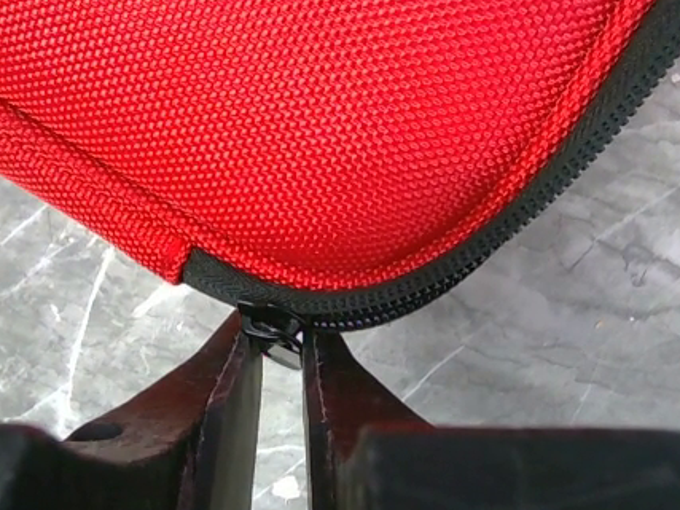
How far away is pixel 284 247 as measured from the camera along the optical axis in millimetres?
116

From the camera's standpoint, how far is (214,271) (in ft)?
0.392

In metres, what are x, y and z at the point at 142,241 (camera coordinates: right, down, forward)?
(-0.038, -0.003, 0.118)

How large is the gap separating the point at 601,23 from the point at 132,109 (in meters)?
0.082

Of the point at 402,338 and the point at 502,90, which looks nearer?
the point at 502,90

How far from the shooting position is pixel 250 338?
4.82 inches

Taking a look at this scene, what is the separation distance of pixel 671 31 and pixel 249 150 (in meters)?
0.073

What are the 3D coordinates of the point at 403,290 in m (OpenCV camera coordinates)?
(0.011, 0.006, 0.116)

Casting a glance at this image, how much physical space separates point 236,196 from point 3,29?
0.171 feet

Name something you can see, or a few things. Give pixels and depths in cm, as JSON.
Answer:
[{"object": "medicine kit", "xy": [261, 69], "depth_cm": 10.7}]

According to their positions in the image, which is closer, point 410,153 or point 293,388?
point 410,153

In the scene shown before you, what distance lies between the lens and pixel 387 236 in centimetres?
11.4

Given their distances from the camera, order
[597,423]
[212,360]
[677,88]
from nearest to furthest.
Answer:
[212,360] → [677,88] → [597,423]

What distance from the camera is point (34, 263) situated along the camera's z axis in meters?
0.214

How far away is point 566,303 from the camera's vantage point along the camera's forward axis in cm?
20.2

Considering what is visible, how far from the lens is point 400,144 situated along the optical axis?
108 millimetres

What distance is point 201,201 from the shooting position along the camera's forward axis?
11.4cm

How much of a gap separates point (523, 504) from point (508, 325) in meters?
0.178
